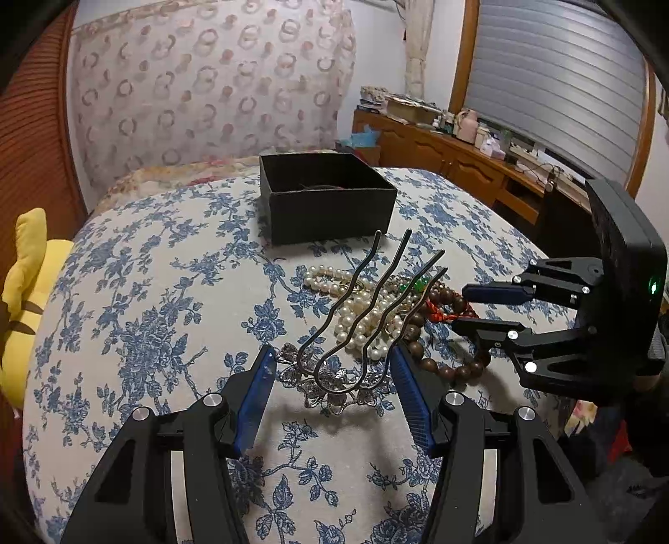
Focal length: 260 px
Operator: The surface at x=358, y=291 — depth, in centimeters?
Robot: 20.4 cm
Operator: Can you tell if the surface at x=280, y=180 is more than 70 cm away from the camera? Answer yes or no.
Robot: no
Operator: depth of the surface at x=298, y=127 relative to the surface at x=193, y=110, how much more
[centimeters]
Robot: 48.6 cm
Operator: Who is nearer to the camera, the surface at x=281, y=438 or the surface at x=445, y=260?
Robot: the surface at x=281, y=438
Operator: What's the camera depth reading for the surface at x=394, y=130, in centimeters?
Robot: 165.0 cm
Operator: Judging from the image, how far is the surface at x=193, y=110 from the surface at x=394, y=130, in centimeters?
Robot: 153.3 cm
